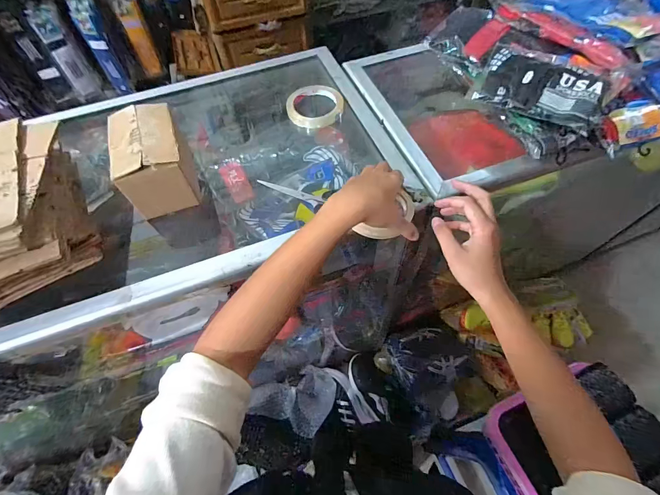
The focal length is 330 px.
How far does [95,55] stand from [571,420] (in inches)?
80.47

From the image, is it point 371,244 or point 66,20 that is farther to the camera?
point 66,20

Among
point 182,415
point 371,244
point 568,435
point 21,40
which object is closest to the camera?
point 182,415

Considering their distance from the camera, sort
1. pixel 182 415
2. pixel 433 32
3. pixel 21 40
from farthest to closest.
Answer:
pixel 21 40, pixel 433 32, pixel 182 415

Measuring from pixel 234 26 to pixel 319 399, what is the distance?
1462mm

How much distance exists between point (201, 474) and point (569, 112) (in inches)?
23.83

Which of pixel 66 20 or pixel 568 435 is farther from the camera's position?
pixel 66 20

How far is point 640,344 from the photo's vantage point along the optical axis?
152.5 cm

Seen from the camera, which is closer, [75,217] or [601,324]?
[75,217]

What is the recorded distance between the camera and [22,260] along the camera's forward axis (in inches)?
14.66

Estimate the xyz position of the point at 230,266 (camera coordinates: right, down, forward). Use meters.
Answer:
(-0.130, 0.025, 0.435)

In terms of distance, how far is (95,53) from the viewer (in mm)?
1495

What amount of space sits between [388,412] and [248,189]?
777 mm

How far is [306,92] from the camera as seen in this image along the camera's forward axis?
1.964 ft

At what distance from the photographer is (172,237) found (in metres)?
0.565

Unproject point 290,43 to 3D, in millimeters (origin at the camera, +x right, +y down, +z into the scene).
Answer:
(-180, -922, 1508)

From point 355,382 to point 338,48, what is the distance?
159.4 cm

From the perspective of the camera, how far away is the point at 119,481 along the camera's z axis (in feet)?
0.735

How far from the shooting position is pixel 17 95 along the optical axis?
59.88 inches

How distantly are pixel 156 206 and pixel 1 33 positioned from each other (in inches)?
65.24

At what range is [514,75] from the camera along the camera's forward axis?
1.663 feet

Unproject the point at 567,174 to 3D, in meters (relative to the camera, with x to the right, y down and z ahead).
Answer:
(1.123, -0.346, 1.579)

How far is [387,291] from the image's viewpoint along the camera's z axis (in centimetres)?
111.0
